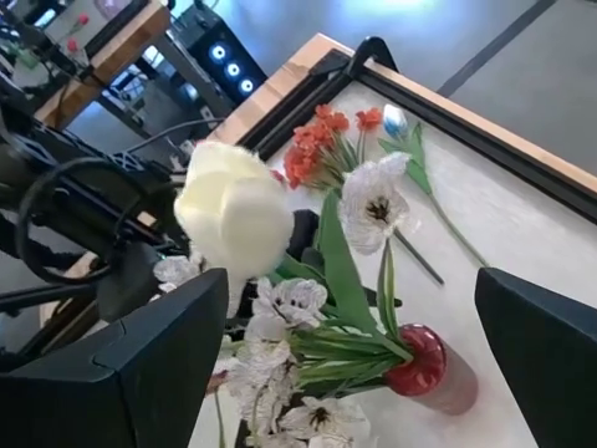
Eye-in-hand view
Which would a lidar pulse from the camera bounce back from sooner: the red vase seen at [434, 378] or the green flower stem seen at [409, 247]? the red vase
Taking the green flower stem seen at [409, 247] as zero, is the gripper's sideways error toward the camera's left or right? left
In a nearest-first ordering of the red vase seen at [434, 378] and the green flower stem seen at [409, 247] by distance from the camera, would placing the green flower stem seen at [409, 247] first be wrong or correct? wrong
From the viewpoint of someone looking back toward the camera, is the green flower stem seen at [409, 247] on their right or left? left
If a printer prints this photo starting from its bottom edge, which of the red vase seen at [434, 378] or the green flower stem seen at [409, 247] gets printed first? the red vase
